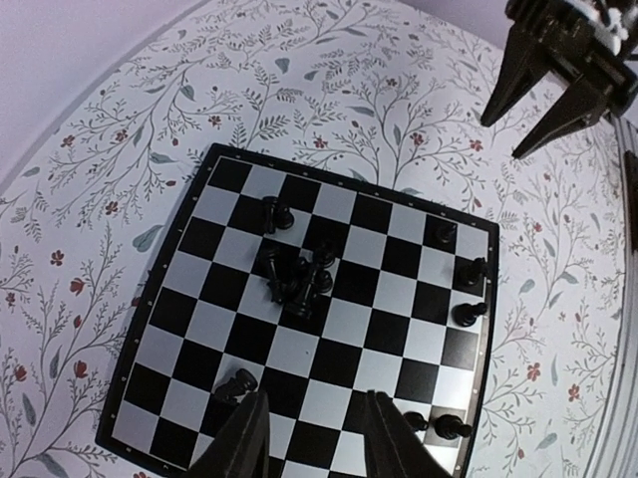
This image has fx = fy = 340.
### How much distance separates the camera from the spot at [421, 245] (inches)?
That's 10.9 in.

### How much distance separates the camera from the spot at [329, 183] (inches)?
That's 11.5 in.

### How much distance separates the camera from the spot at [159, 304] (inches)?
That's 9.4 in.

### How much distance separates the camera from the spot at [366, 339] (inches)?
That's 9.5 in.

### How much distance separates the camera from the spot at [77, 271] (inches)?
That's 10.0 in.

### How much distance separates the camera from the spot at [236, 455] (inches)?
That's 2.4 in.

